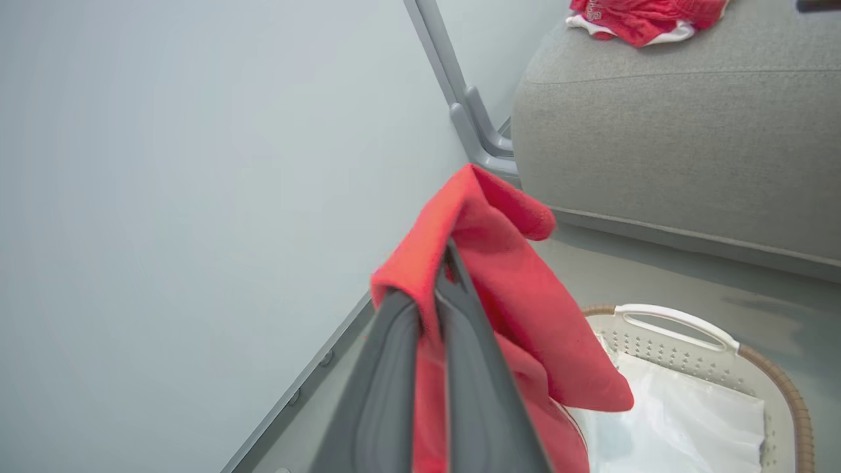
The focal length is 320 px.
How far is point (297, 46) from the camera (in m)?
0.486
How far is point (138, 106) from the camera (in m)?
0.377
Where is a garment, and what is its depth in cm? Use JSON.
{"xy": [649, 22], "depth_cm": 34.2}
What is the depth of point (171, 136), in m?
0.409
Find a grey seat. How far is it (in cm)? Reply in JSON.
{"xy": [675, 135], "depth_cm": 35.5}
